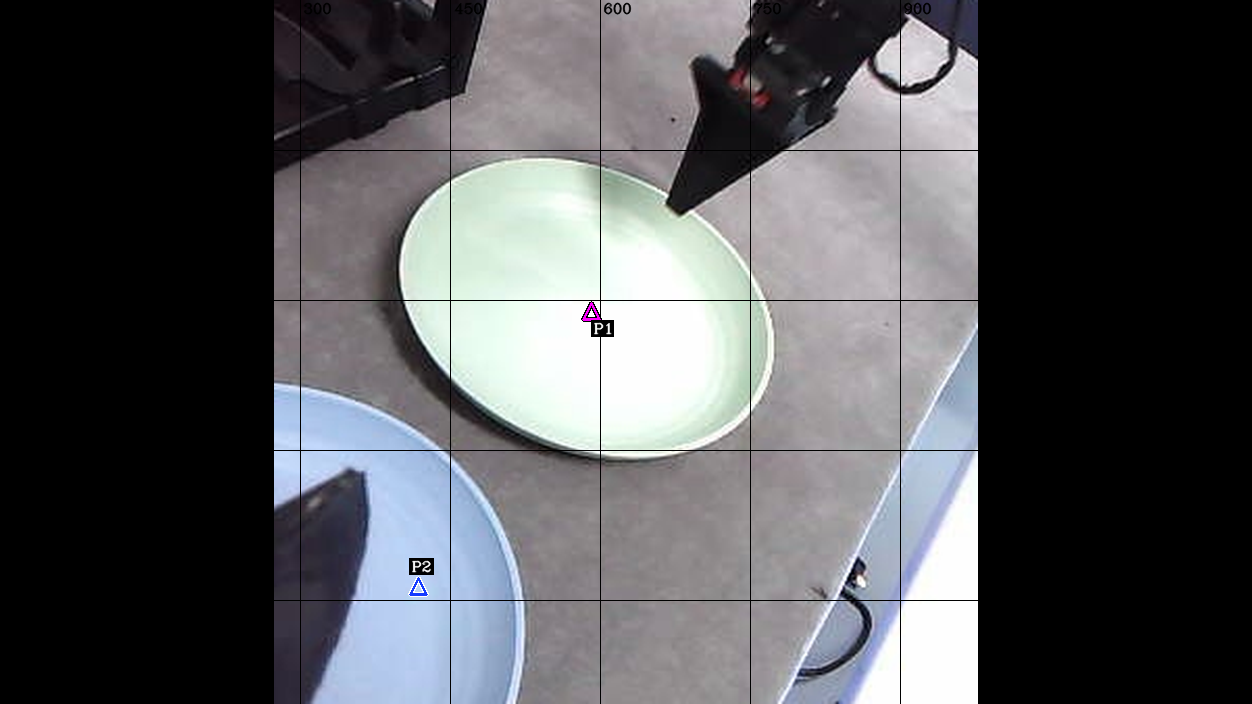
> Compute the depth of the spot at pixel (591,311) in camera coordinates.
51.3 centimetres
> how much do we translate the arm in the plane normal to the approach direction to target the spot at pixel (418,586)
left 10.7 centimetres / down 16.6 centimetres
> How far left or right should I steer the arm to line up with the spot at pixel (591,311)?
left 5.2 centimetres
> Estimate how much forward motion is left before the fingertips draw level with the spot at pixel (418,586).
20.0 centimetres
